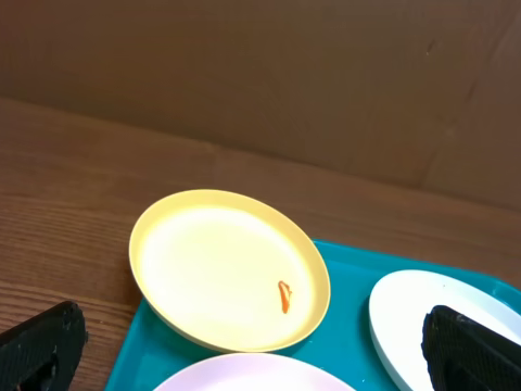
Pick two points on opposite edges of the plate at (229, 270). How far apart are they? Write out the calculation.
Physical size ≈ 17.7 cm
Opposite edges: (132, 270), (326, 270)
Size in the image = 326 - 132 = 194 px
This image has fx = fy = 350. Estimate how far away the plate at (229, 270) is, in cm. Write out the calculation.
Distance from the camera = focal length · physical size / size in the image = 350 · 17.7 / 194 = 31.9 cm
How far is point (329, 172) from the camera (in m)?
0.607
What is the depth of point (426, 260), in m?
0.441
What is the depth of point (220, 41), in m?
0.528
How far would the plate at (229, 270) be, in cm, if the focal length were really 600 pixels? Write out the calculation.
Distance from the camera = focal length · physical size / size in the image = 600 · 17.7 / 194 = 54.7 cm
